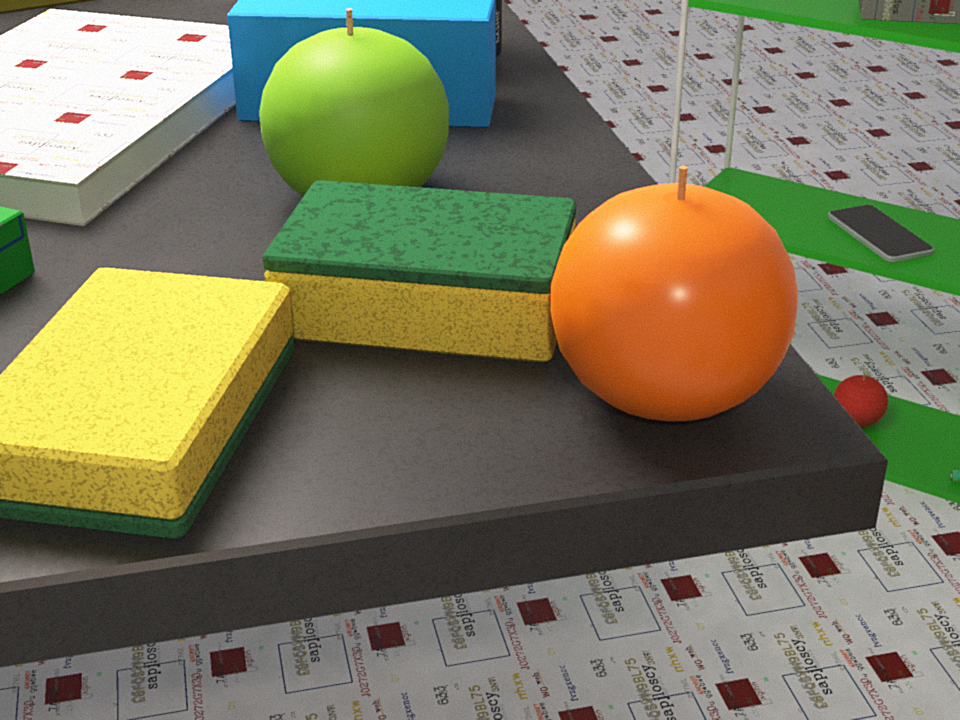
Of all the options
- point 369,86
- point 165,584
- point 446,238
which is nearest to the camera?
point 165,584

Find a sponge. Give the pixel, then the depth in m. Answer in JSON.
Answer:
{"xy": [138, 399], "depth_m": 0.398}

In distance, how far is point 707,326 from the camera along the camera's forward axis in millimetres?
391

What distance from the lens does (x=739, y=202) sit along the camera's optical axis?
41.8cm

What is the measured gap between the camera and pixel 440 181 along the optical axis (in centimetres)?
59.2

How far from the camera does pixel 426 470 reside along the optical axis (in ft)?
1.35

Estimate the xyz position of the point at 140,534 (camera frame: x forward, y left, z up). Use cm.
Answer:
(38.5, 9.5, -4.9)

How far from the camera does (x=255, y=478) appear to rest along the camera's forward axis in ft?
1.34

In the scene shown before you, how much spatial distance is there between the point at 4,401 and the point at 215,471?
0.06m

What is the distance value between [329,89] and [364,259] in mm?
96

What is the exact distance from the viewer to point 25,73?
0.66 m

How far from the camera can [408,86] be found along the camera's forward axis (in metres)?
0.53

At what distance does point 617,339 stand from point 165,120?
29.6cm

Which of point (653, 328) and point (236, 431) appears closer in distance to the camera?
point (653, 328)

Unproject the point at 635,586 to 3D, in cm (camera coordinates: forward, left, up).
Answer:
(160.3, -18.2, -26.5)

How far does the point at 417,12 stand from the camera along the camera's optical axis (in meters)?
0.62

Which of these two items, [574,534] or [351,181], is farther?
[351,181]

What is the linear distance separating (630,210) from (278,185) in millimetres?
226
